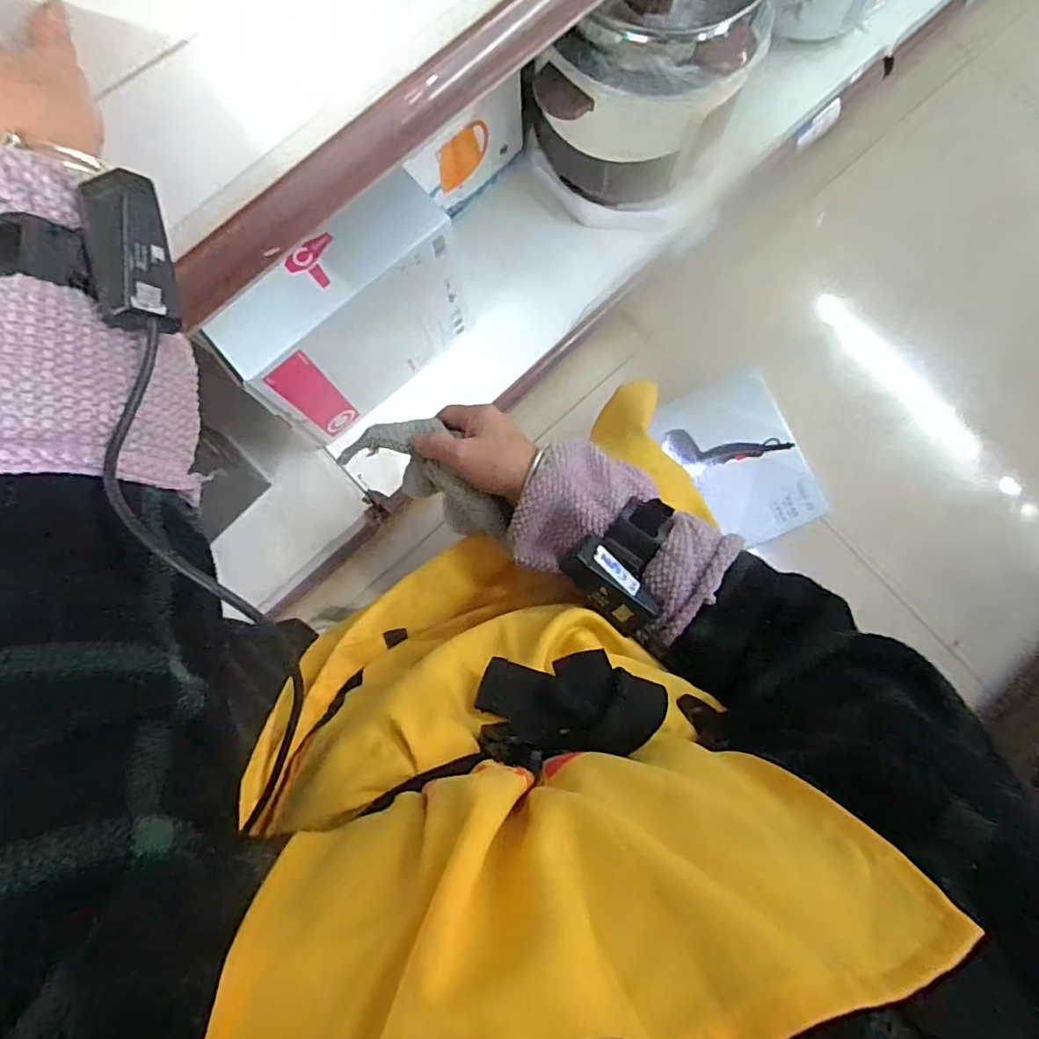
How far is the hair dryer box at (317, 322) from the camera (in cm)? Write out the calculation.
Edge pixels: (244, 386), (448, 215)
True size ≈ 30.2 cm
Size in pixels = √((448 - 244)² + (386 - 215)²) = 266 px
Focal length ≈ 570 px
Depth = focal length · true size / size in pixels = 570 · 30.2 / 266 = 64.7 cm
